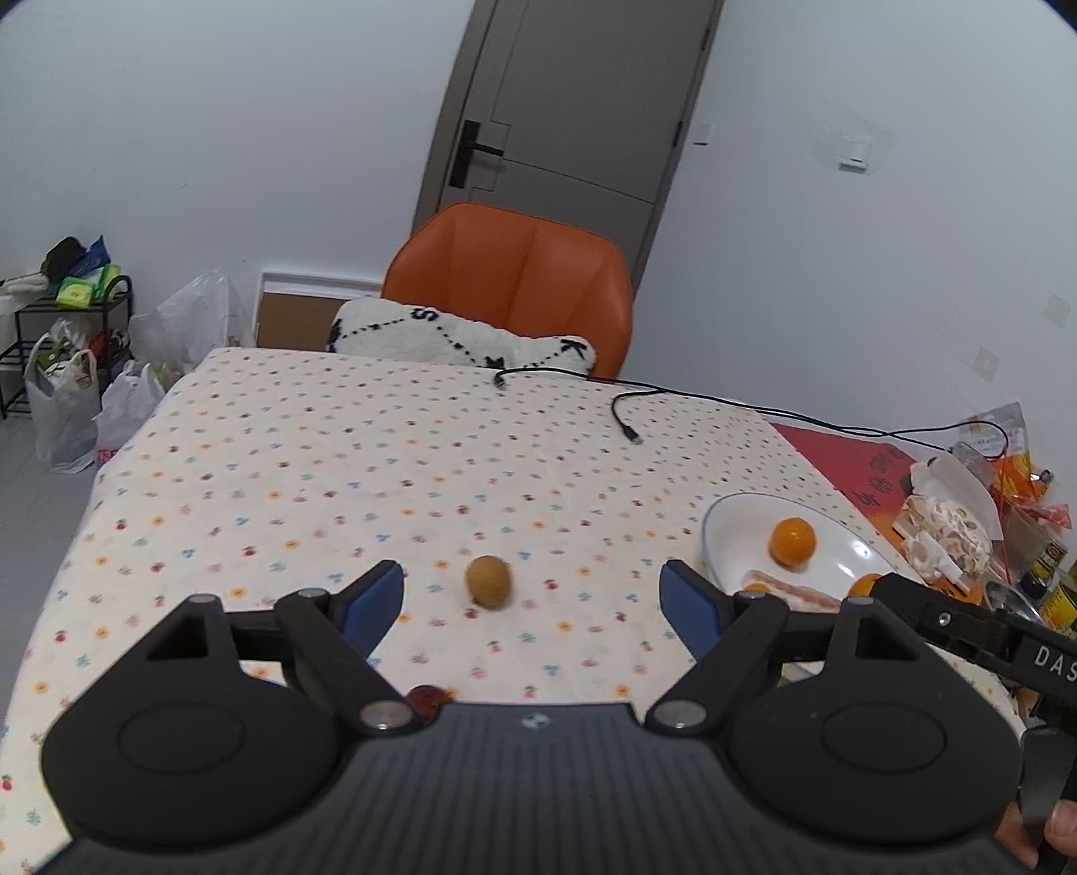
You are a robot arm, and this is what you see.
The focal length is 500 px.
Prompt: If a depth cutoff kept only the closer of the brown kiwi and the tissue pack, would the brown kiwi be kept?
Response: yes

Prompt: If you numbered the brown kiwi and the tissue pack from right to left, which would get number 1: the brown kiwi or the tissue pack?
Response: the tissue pack

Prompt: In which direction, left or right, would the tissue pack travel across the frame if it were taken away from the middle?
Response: right

